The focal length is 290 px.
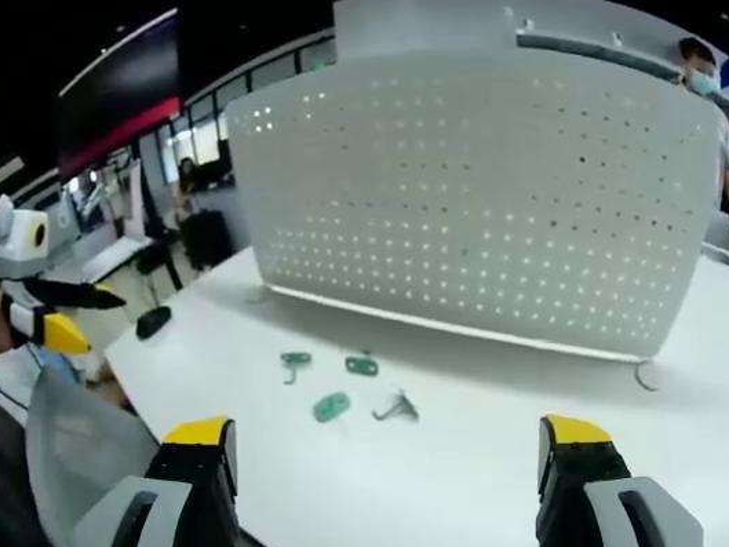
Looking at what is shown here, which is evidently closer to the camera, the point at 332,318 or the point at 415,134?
the point at 415,134

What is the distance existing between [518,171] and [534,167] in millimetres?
18

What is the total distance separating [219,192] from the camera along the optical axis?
2.47 m

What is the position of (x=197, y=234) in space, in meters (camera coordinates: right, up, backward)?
(-1.600, 0.380, -2.458)

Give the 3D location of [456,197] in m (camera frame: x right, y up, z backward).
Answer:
(0.105, 0.088, -0.316)

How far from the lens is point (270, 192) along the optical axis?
1.482 ft

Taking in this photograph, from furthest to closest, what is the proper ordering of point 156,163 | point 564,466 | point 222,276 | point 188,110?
point 188,110
point 156,163
point 222,276
point 564,466

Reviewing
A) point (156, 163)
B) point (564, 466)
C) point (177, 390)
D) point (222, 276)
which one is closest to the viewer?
point (564, 466)

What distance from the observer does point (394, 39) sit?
6.972 feet

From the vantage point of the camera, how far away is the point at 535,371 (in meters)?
0.31

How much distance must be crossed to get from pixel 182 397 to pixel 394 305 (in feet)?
1.16

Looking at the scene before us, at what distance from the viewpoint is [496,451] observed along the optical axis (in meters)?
0.23

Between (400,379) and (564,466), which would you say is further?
(400,379)

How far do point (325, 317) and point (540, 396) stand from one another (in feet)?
1.12

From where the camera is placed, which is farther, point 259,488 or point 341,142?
point 341,142

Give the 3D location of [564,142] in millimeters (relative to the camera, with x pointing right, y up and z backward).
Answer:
(200, 138, -226)

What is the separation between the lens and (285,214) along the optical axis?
0.46 m

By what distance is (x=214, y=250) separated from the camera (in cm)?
254.3

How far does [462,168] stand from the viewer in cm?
29.7

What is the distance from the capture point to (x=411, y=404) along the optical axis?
0.997ft

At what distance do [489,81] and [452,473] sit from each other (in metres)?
0.40

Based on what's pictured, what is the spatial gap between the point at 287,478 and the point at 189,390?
0.21 m

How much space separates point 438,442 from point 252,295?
45.3 cm
